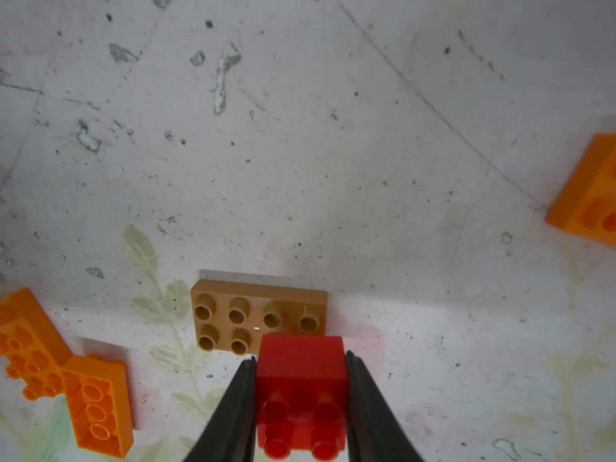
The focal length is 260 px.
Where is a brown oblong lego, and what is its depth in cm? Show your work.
Location: (240, 312)
Endpoints: (193, 314), (325, 326)
Size in the image = √((325 − 193)² + (326 − 314)²) = 133 px
True size ≈ 6.1 cm
Distance from the camera = focal length × true size ÷ size in the image = 260 × 6.1 ÷ 133 = 11.9 cm
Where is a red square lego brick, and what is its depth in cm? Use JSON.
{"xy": [302, 379], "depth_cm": 8.4}
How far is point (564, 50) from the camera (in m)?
0.082
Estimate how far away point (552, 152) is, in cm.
9.1
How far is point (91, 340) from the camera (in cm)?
15.3
